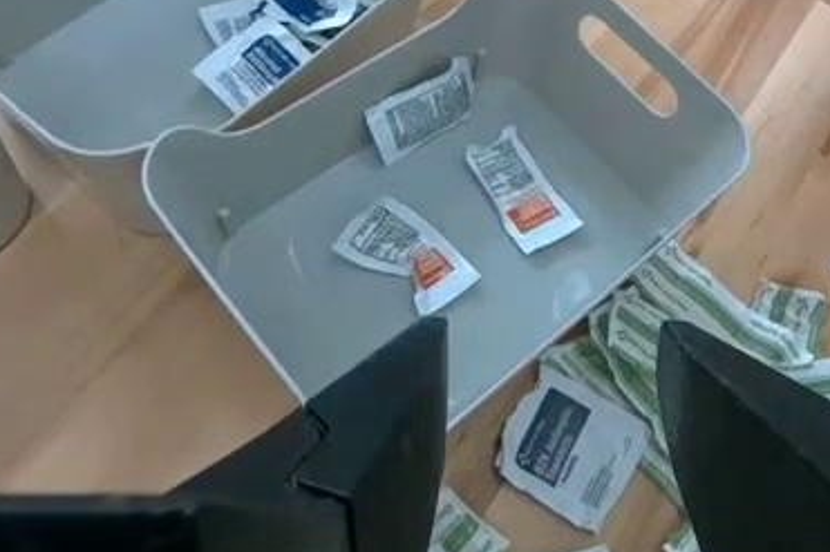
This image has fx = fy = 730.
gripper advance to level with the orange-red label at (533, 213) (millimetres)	221
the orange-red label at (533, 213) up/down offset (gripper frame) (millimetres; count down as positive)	50
